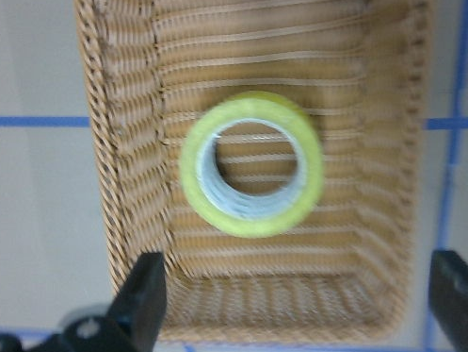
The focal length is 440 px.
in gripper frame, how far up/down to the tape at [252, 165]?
0.8 inches down
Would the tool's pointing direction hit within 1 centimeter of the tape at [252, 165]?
no
